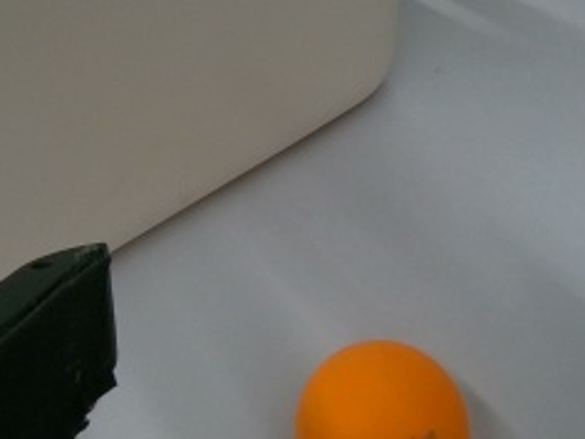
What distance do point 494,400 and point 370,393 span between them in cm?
5.2

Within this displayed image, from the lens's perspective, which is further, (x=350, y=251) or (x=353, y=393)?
(x=350, y=251)

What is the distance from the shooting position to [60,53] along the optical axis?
13.1 cm

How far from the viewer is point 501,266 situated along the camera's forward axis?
17.1 centimetres

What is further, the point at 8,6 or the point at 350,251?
the point at 350,251

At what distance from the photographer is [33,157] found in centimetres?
14.4

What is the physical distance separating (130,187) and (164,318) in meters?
0.04

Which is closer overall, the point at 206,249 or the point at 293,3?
the point at 293,3

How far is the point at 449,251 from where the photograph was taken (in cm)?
17.7

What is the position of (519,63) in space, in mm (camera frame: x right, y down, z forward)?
(101, -70, 235)

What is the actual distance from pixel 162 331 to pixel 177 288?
0.051 feet

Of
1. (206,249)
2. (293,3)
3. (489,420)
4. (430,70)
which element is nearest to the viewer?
(489,420)

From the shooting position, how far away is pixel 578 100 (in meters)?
0.21

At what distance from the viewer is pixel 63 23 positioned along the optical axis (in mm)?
127

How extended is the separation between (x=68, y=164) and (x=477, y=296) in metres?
0.13

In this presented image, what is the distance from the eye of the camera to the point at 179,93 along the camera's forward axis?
0.16 m

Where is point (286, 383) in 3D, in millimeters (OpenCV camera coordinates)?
(-2, 47, 156)

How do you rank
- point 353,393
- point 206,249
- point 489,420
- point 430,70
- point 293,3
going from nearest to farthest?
point 353,393 < point 489,420 < point 293,3 < point 206,249 < point 430,70

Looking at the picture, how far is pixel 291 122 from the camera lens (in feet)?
0.65

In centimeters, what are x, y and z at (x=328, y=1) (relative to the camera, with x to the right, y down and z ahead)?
(1.2, -6.9, 17.0)

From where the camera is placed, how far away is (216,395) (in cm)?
15.6

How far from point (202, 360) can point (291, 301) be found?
3.3 centimetres

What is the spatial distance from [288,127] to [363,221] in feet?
0.14
